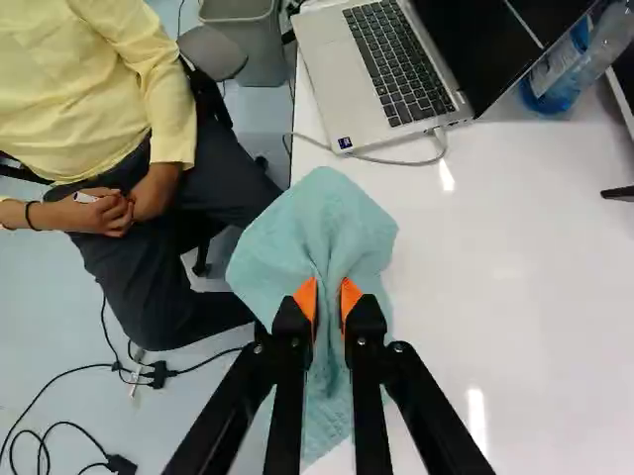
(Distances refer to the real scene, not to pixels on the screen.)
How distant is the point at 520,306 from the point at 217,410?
34.7 cm

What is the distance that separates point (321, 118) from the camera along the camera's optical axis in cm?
37.8

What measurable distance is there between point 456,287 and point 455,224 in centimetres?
8.7

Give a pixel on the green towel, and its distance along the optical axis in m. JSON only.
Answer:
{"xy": [322, 223], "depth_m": 0.189}

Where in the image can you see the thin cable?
(381, 159)

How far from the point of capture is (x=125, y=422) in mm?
980

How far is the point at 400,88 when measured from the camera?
37.1 cm

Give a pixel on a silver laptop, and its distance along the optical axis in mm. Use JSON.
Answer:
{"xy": [342, 89], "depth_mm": 380}

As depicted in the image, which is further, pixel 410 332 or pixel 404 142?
pixel 404 142

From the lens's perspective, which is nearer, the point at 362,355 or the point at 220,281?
the point at 362,355

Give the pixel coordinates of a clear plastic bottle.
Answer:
(555,85)

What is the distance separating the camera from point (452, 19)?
0.36m

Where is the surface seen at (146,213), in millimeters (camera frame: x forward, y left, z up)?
(525, 404, 77)

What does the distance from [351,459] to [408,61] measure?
56.5 cm

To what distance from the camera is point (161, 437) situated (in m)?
0.96

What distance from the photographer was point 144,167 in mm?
545

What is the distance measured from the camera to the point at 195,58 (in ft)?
1.69

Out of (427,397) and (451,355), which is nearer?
(427,397)

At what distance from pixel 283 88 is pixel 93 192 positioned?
126.5 cm

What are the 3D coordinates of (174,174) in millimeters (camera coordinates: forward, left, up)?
(528, 341, 164)

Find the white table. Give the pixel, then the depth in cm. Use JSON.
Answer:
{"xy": [514, 297], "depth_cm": 29.4}

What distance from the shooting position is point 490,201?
12.99 inches
